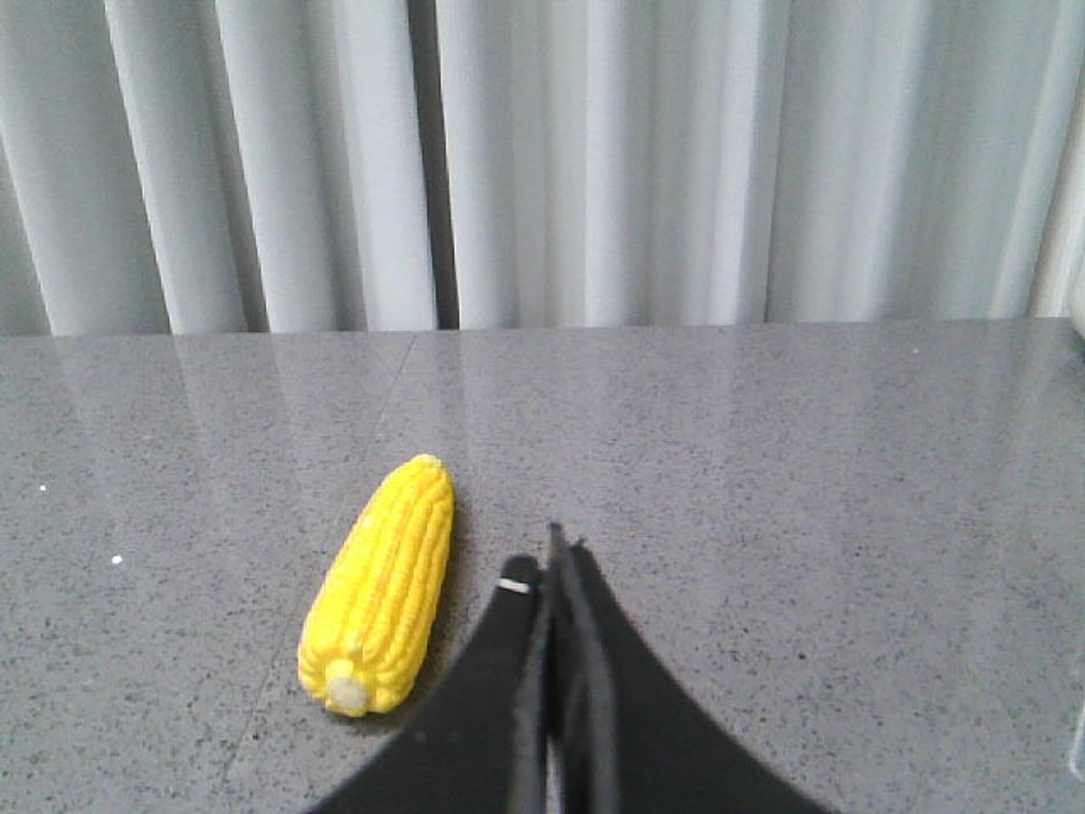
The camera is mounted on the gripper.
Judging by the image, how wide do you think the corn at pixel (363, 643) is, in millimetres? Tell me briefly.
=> The corn at pixel (363, 643): about 48 millimetres.
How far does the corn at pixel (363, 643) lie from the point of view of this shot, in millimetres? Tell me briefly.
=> It's roughly 326 millimetres from the lens.
